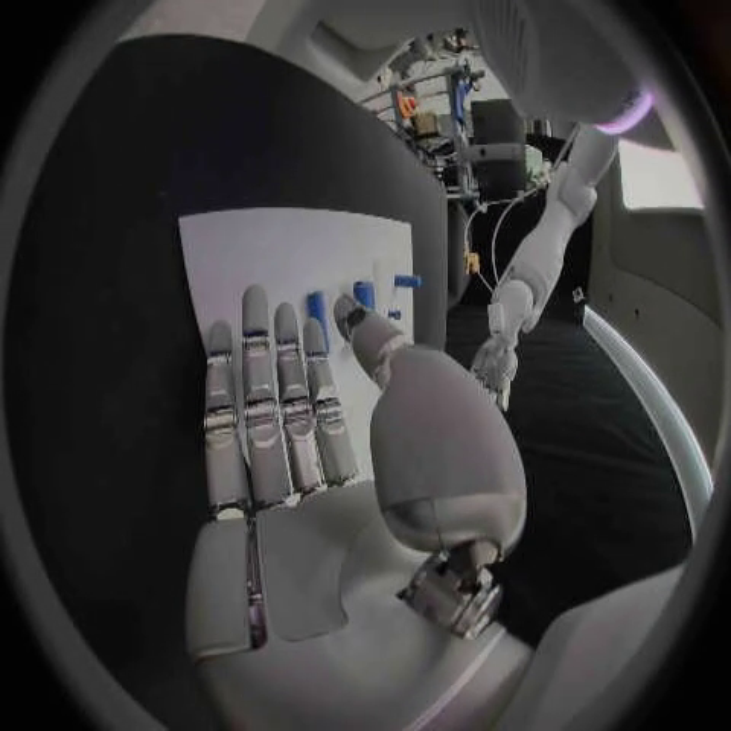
- What depth would a depth sensor at the camera report for the spot at pixel (x=375, y=224)? No need to be exact. Reply in plain English.
- I'd say 10 in.
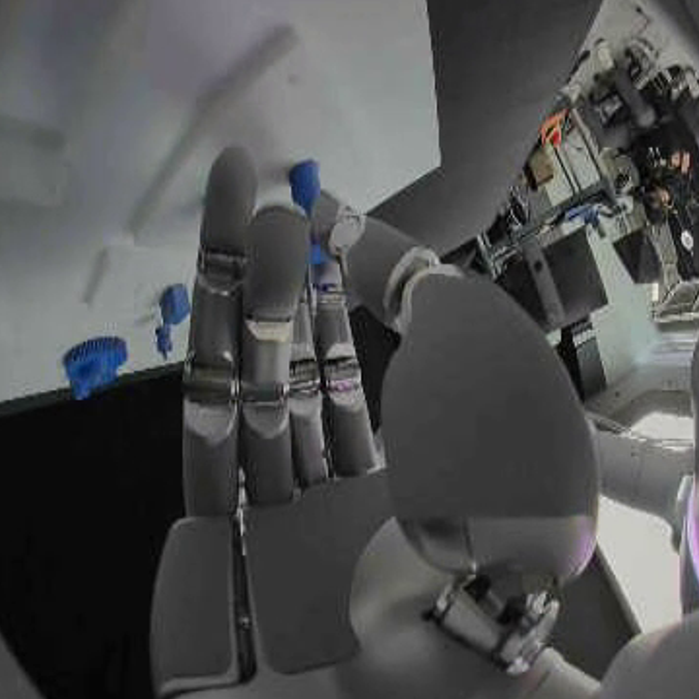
- What depth would a depth sensor at the camera report for the spot at pixel (x=305, y=68)? No need to be exact. Reply in plain English.
- I'd say 3 in.
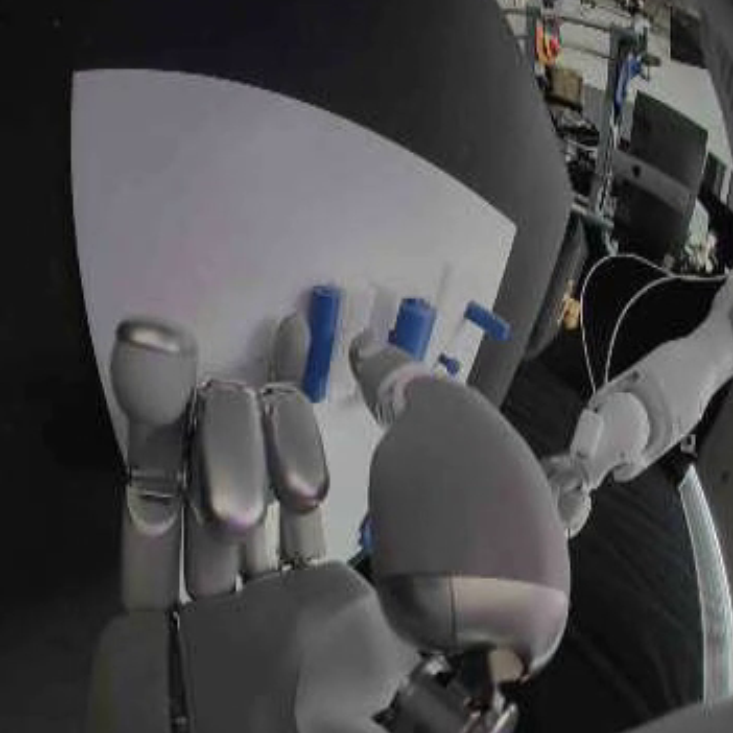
- What depth would a depth sensor at the camera report for the spot at pixel (x=230, y=138)? No need to be exact. Reply in plain English.
- I'd say 3 in.
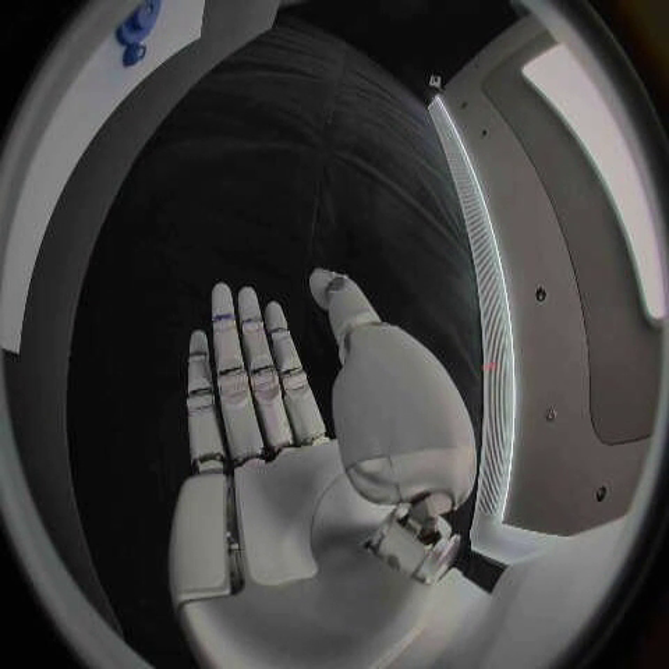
- What depth would a depth sensor at the camera report for the spot at pixel (x=418, y=154)? No need to be exact. Reply in plain English.
- I'd say 50 in.
